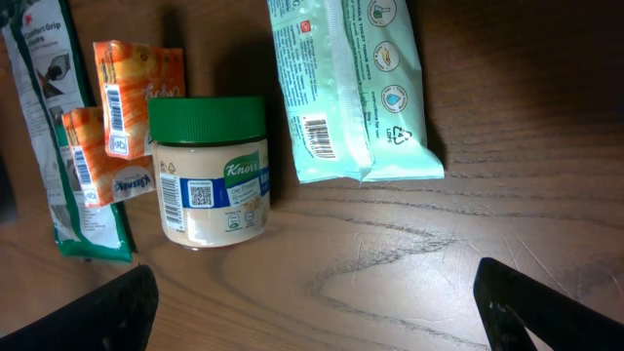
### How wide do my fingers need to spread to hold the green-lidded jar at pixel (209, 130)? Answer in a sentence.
My estimate is 0.058 m.

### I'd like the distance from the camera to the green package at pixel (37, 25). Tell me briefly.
Around 0.294 m.

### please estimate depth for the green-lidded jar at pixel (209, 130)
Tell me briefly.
Somewhere near 0.159 m.

